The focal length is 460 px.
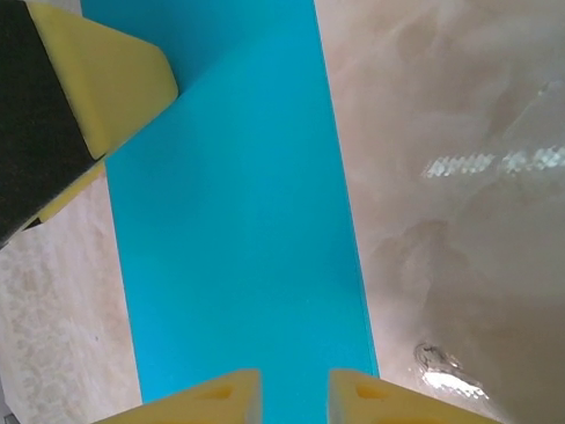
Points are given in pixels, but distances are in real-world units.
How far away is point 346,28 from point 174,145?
0.066 m

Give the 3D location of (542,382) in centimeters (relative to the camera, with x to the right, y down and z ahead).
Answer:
(4.8, 3.2, 8.2)

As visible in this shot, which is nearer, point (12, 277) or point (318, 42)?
point (318, 42)

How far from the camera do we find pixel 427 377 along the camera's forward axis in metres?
0.101

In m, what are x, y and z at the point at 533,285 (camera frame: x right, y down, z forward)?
(0.046, 0.013, 0.081)

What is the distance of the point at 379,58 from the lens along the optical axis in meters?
0.098

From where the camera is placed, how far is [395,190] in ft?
0.328

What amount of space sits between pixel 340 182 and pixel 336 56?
0.097 feet

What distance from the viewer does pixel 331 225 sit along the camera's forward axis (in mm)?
110

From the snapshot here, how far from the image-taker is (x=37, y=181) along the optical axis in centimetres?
8.8

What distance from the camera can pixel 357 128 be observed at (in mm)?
105

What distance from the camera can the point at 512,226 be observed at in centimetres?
8.2

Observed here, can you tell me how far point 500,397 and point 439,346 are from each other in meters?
0.015

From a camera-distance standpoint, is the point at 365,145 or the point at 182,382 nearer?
the point at 365,145

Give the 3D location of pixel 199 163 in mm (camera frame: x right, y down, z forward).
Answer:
(-24, -14, 136)

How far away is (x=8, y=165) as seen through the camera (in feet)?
0.277

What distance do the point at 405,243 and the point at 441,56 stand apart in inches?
1.56

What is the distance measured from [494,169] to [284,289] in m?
0.061

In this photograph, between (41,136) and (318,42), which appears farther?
(318,42)

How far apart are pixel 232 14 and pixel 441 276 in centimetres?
8.6

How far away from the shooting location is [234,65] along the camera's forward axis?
0.124m

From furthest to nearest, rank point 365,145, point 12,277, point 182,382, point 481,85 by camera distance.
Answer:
point 12,277, point 182,382, point 365,145, point 481,85

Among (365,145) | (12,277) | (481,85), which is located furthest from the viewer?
(12,277)
